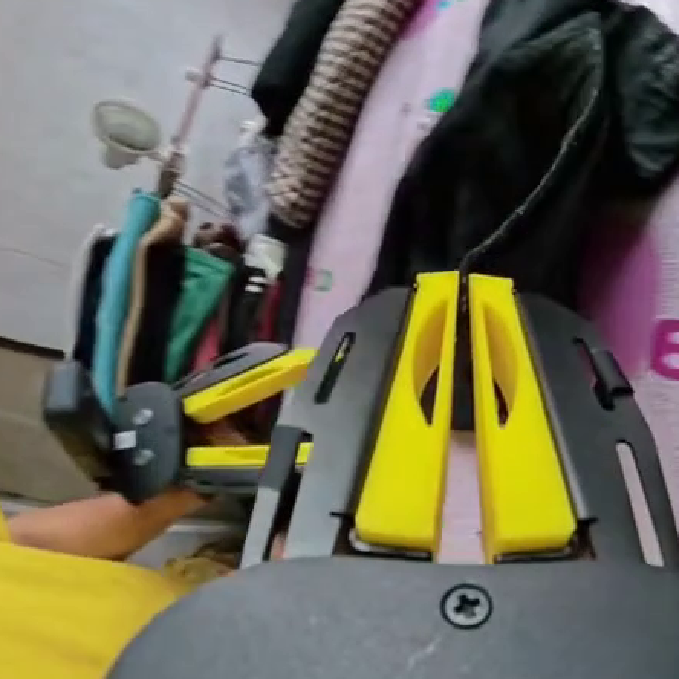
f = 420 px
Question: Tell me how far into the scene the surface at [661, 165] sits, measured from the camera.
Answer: 0.237 m.

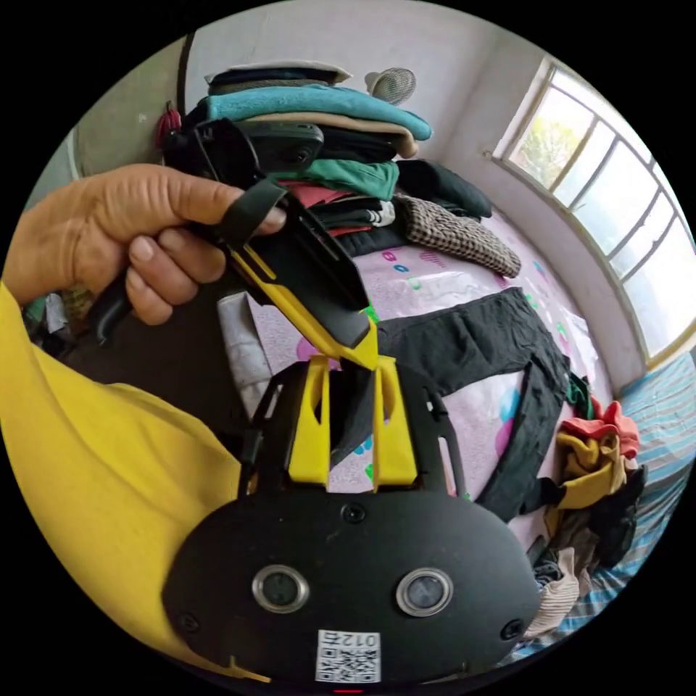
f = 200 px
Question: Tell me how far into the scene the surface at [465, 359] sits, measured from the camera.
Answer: 0.501 m.

